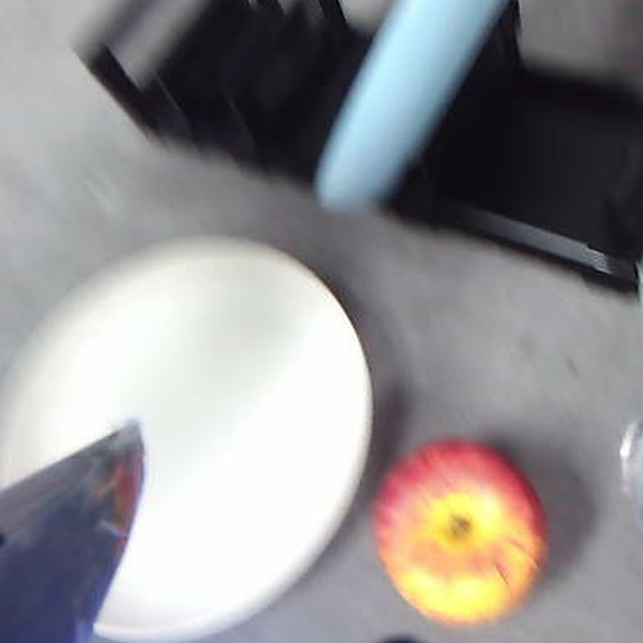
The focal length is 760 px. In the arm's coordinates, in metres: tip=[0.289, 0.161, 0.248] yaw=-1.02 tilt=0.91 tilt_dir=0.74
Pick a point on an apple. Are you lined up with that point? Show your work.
Apple: at (460, 515)
Where the gripper would land, going straight down: (486, 596)
Offset right in the image ≈ -0.008 m
Offset up in the image ≈ 0.029 m
Image right, in the arm's axes = (cos(yaw), sin(yaw)) = (cos(-1.02), sin(-1.02)) = (0.523, -0.852)
Image up, in the arm's axes = (-sin(yaw), cos(yaw)) = (0.852, 0.523)
Move = offset right × image right + offset up × image up = -0.008 × (0.523, -0.852) + 0.029 × (0.852, 0.523) = (0.021, 0.022) m
Target = tip + move = (0.289, 0.161) + (0.021, 0.022) = (0.310, 0.183) m
Distance to move = √(0.021² + 0.022²) = 0.030 m
Lined up (within 0.02 m)? 0.030 ≥ 0.02, so no
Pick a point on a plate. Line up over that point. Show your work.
Plate: at (212, 342)
Where the gripper would land, going straight down: (486, 596)
Offset right in the image ≈ -0.147 m
Offset up in the image ≈ 0.139 m
Image right, in the arm's axes = (cos(yaw), sin(yaw)) = (cos(-1.02), sin(-1.02)) = (0.523, -0.852)
Image up, in the arm's axes = (-sin(yaw), cos(yaw)) = (0.852, 0.523)
Move = offset right × image right + offset up × image up = -0.147 × (0.523, -0.852) + 0.139 × (0.852, 0.523) = (0.042, 0.198) m
Target = tip + move = (0.289, 0.161) + (0.042, 0.198) = (0.331, 0.359) m
Distance to move = √(0.042² + 0.198²) = 0.202 m
Lined up to begin with (within 0.02 m)? 0.202 ≥ 0.02, so no
